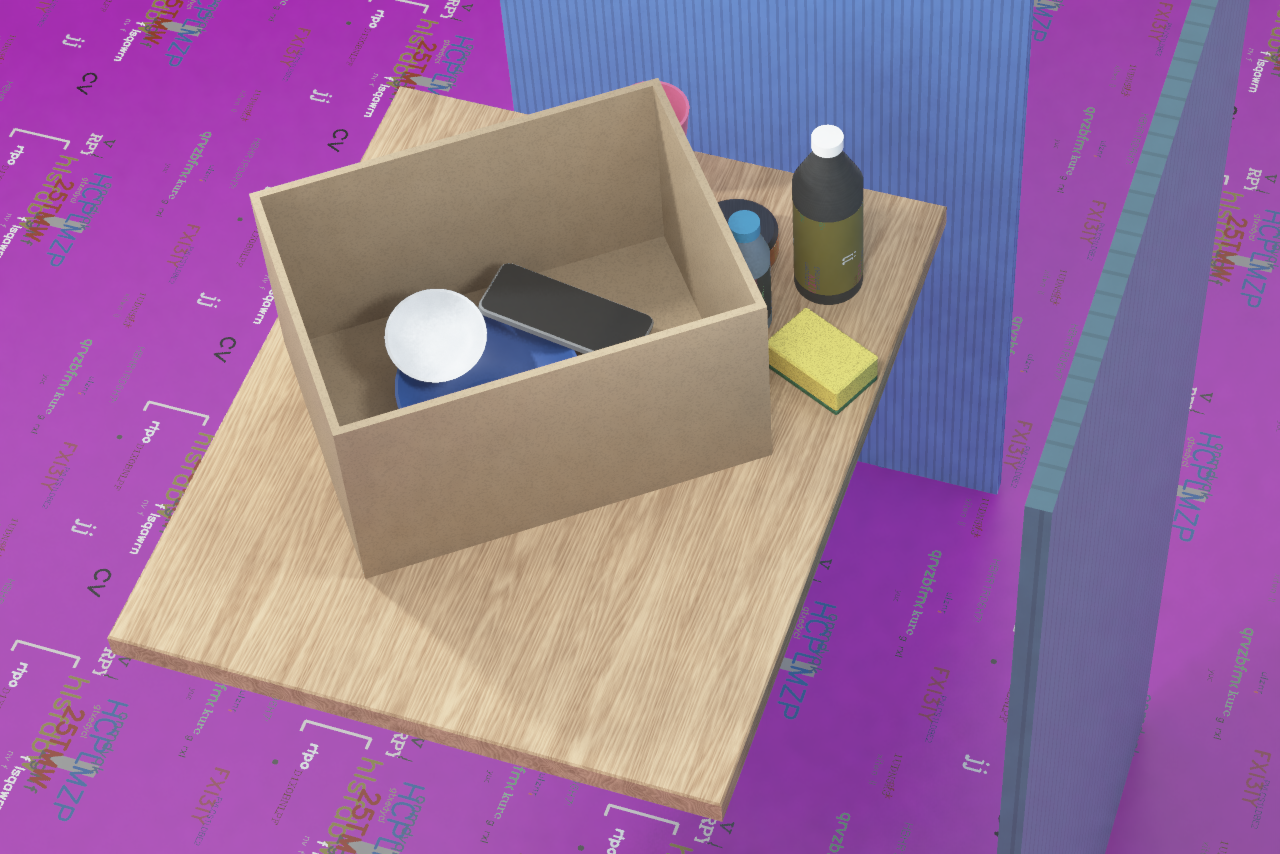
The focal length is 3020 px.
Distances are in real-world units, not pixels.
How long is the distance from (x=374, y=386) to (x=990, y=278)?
0.921 meters

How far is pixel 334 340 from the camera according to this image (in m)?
2.964

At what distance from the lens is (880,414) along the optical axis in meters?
3.826

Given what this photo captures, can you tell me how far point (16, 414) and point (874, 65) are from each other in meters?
1.361

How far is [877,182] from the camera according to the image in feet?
11.415

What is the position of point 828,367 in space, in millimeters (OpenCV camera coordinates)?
(179, -56, 2869)

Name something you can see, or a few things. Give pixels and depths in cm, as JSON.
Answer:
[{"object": "phone", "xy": [560, 311], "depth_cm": 289.9}, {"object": "sponge", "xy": [822, 361], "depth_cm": 287.4}]

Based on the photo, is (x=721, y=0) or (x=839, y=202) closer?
(x=839, y=202)

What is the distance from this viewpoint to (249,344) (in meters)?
4.095

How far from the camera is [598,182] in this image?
292.9 cm

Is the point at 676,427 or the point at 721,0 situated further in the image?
the point at 721,0

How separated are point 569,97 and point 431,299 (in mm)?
709

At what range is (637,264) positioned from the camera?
118.17 inches

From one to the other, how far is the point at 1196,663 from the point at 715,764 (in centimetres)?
122.1

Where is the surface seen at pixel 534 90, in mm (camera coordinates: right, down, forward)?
(-124, -396, 3557)

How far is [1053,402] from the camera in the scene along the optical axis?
396.1 centimetres

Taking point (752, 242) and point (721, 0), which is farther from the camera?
point (721, 0)

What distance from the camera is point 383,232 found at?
288.3 cm
